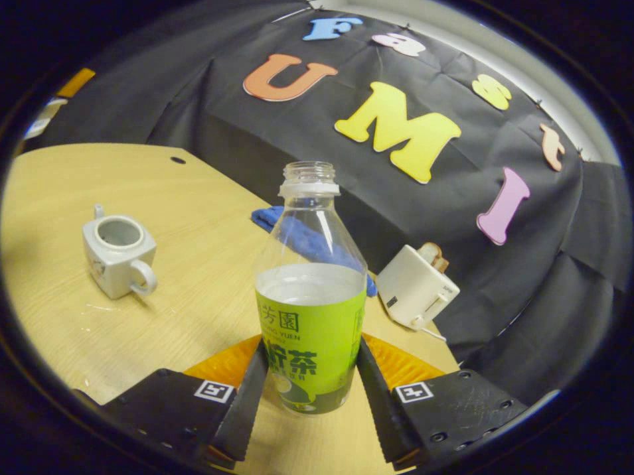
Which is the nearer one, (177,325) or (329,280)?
(329,280)

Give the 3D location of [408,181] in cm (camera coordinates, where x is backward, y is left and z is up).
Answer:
(-61.8, -29.3, 20.5)

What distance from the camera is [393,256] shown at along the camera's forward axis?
0.660 m

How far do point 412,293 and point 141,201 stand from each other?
60.2 cm

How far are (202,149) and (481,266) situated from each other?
1.198 m

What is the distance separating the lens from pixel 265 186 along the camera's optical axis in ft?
2.279

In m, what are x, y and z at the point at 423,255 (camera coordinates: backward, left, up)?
(-0.515, -0.284, -0.052)

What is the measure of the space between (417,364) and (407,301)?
38.5cm

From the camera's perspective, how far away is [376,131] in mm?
615

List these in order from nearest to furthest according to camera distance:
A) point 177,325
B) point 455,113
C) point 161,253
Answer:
point 177,325 → point 161,253 → point 455,113

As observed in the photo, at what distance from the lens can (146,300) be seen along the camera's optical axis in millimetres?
158

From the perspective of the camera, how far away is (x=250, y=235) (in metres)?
0.442

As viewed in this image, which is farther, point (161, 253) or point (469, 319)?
point (469, 319)

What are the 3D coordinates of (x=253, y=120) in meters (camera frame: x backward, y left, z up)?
(-0.664, 0.238, 0.502)

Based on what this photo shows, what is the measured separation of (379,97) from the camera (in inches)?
23.22

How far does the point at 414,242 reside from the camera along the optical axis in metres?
0.637

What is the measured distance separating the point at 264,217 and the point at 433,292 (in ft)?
1.428

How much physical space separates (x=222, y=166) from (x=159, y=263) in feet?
2.058

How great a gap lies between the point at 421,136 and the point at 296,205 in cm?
71.7

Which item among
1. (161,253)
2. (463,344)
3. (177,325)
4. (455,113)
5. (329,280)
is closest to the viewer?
(329,280)

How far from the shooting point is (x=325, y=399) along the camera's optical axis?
98 millimetres

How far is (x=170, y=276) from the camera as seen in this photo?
0.696 ft

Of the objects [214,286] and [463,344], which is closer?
[214,286]
